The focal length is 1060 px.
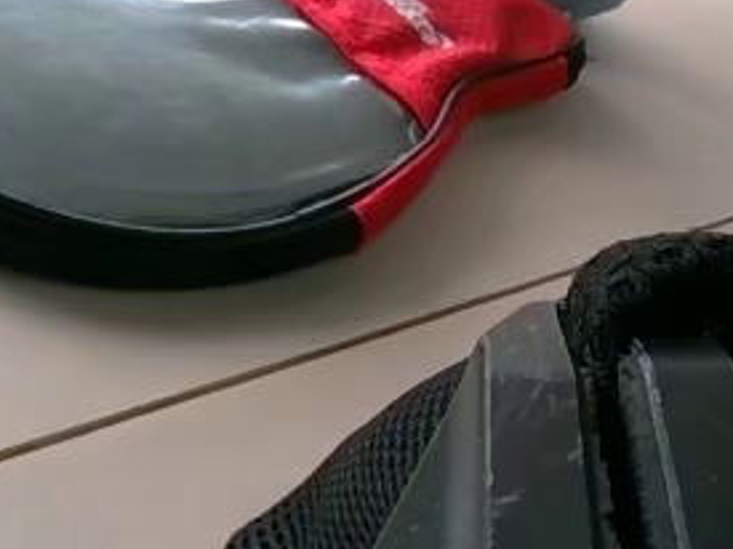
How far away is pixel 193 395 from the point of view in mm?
223

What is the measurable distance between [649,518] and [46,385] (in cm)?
16.6

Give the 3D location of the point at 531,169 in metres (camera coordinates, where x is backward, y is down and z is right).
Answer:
(-0.338, -0.034, 0.054)

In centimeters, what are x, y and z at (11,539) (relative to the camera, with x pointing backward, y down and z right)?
(-18.3, 4.5, -5.9)

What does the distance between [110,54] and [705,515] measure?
234mm

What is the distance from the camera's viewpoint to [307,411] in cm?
22.9

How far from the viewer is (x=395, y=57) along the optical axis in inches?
12.49

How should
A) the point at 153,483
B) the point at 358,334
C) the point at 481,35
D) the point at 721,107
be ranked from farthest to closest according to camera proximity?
1. the point at 721,107
2. the point at 481,35
3. the point at 358,334
4. the point at 153,483

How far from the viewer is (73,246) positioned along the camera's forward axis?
0.738 feet

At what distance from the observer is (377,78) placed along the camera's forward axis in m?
0.306

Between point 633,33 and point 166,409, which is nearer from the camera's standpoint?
point 166,409

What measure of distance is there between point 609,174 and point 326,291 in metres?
0.140

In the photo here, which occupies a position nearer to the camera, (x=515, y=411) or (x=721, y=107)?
(x=515, y=411)

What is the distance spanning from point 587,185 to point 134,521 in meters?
0.204

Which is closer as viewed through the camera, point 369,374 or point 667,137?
point 369,374

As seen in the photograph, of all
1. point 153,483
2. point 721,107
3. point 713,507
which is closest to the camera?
point 713,507

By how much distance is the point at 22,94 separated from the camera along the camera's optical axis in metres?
0.244

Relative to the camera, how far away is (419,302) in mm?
269

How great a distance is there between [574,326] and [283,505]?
0.111 meters

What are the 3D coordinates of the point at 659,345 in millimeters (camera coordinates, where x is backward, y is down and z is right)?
(-80, 6, 23)

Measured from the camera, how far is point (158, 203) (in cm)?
23.6

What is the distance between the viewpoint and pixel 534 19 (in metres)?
0.359

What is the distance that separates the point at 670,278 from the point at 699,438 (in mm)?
26
